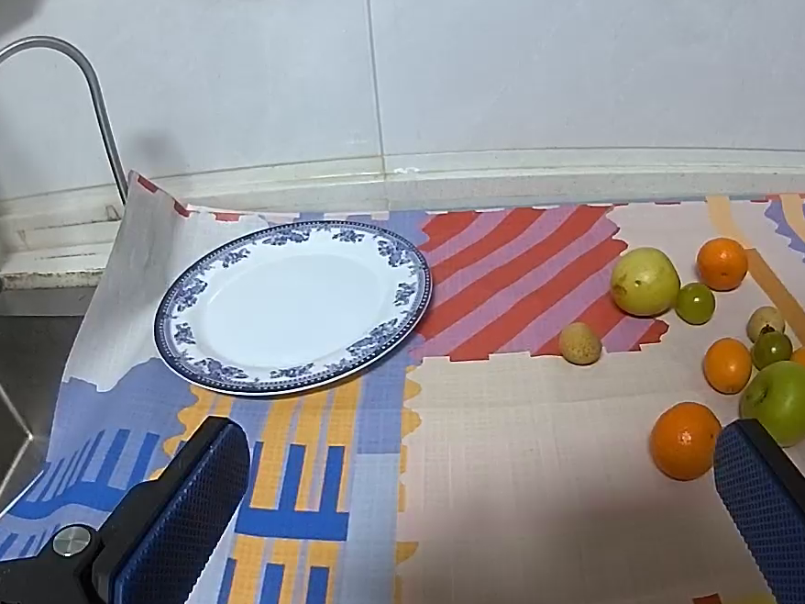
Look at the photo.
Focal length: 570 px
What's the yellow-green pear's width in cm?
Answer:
5.1 cm wide.
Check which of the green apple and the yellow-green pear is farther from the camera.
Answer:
Probably the yellow-green pear.
